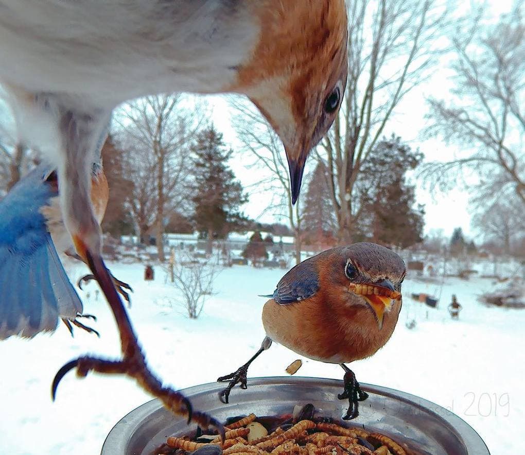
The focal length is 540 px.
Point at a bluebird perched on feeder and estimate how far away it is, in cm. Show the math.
Location: (334, 312)
Edges: (225, 402), (400, 258)
Size in pixels = √((400 - 225)² + (402 - 258)²) = 227 px
Real size ≈ 9.0 cm
Depth = focal length × real size / size in pixels = 540 × 9.0 / 227 = 21.4 cm
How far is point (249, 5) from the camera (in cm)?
12.8
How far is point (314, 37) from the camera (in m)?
0.13
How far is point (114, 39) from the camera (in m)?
0.13
